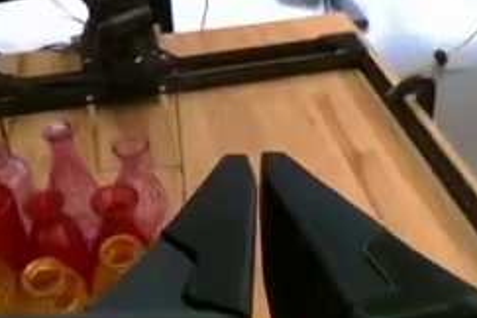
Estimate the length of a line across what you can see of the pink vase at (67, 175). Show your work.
Real span: about 11.5 cm
Opposite edges: (46, 128), (95, 237)
Span in the image = sqrt((95 - 46)^2 + (237 - 128)^2) = 120 px
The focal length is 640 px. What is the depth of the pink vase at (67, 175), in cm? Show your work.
Distance = focal length * real span / span in the image = 640 * 11.5 / 120 = 61.3 cm
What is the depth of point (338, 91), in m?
0.949
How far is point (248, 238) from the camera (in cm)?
7.3
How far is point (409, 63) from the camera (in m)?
2.569
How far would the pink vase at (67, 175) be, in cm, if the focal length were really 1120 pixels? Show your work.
Distance = focal length * real span / span in the image = 1120 * 11.5 / 120 = 107.3 cm
